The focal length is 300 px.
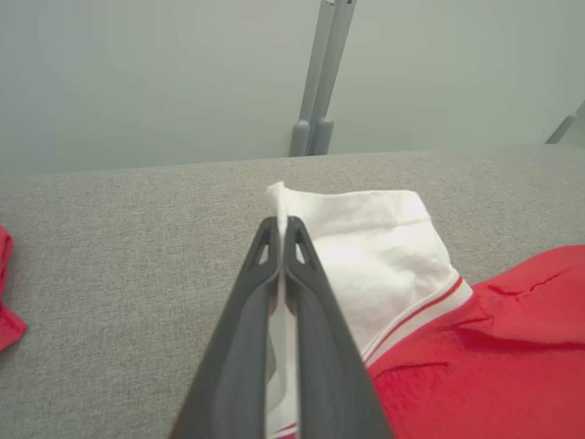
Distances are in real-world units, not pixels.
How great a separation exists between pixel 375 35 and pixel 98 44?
1.522 feet

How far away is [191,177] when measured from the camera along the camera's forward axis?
0.279m

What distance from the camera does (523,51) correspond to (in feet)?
2.227

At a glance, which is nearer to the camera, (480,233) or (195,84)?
(480,233)

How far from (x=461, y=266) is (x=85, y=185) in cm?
32.3

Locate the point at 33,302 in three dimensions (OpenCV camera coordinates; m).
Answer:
(-0.158, 0.051, 0.168)

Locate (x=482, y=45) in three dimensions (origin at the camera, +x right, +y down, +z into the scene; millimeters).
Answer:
(403, -369, 629)

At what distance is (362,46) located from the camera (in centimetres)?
54.4

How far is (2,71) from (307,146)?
539 mm

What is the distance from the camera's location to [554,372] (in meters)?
0.192

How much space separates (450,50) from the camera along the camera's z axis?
24.08 inches

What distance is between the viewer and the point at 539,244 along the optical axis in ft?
0.942

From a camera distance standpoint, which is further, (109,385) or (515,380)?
(515,380)

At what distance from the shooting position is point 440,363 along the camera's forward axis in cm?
18.3

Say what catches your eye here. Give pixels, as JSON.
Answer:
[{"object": "white cloth", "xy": [382, 256]}]

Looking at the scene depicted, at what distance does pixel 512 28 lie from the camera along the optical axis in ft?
2.036

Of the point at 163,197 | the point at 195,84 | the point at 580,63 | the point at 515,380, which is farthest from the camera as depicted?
the point at 580,63

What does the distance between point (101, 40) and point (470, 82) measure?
2.489 ft
